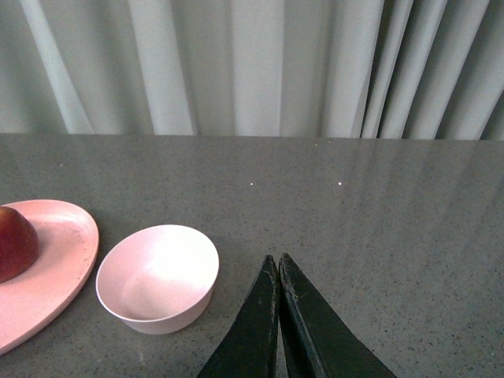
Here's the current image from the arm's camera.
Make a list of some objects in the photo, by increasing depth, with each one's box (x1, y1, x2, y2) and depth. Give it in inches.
- red apple: [0, 206, 39, 283], 13.8 in
- pink bowl: [96, 225, 219, 335], 14.0 in
- pink oval plate: [0, 200, 98, 355], 16.2 in
- white curtain: [0, 0, 504, 139], 22.1 in

